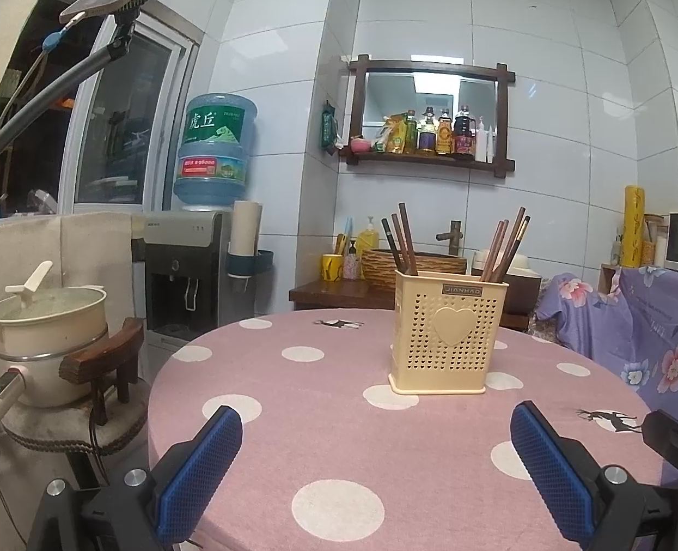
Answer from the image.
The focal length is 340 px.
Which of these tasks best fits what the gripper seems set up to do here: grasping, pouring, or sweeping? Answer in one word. Grasping
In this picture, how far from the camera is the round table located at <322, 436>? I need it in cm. 30.9 centimeters
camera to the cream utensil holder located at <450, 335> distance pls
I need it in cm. 39.6 centimeters
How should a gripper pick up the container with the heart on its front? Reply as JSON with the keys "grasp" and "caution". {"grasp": "close the jaws gently on opposite sides of the container's body", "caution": "keep it upright so the sticks inside don't fall out"}
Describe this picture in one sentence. A gripper with two blue-padded fingers faces a round table with a pink, white-dotted cover and a cream holder of chopsticks, in a tiled room with a water dispenser and a mirror on the wall.
